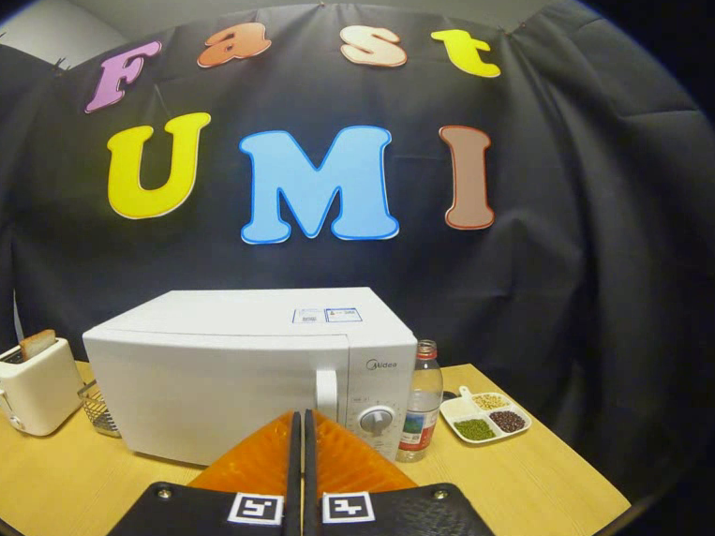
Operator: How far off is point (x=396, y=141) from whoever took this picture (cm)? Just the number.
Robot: 65.7
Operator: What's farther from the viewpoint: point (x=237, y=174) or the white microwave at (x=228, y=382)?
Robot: point (x=237, y=174)
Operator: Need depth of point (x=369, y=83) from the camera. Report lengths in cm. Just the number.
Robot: 64.5
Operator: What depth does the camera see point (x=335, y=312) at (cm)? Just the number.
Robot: 38.9
